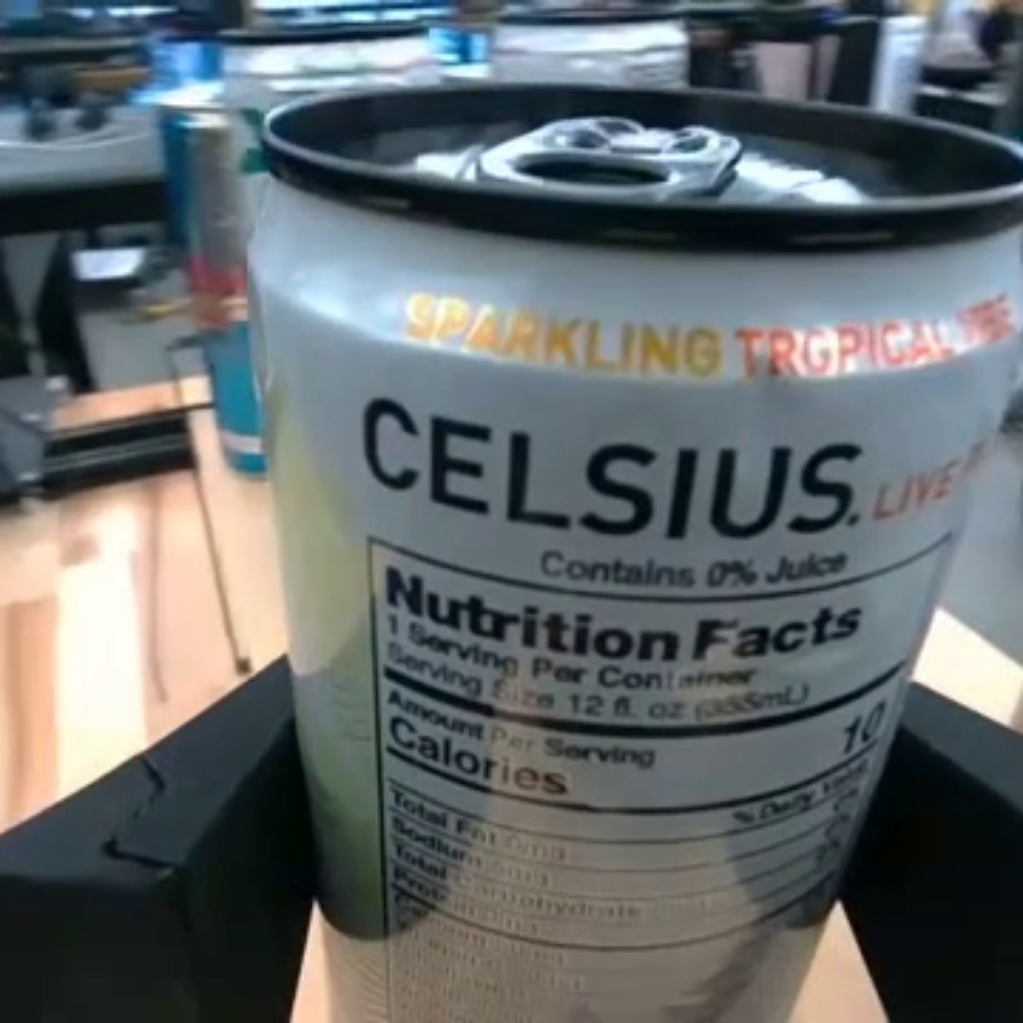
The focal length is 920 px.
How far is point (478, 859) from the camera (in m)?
0.07
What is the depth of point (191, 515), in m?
0.62
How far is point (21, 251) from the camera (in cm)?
105.0
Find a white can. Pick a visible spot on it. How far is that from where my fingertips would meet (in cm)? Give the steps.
Where the fingertips would meet: at (577, 674), depth ≈ 10.9 cm
White can: at (606, 46), depth ≈ 24.6 cm
Ahead = object depth − fingertip depth = 24.6 − 10.9 = 13.7 cm
Right of the fingertips ≈ 2.1 cm
Down from the fingertips ≈ -14.5 cm
Distance = √(ahead² + right² + down²) = √(13.7² + 2.1² + (-14.5)²) = 20.1 cm
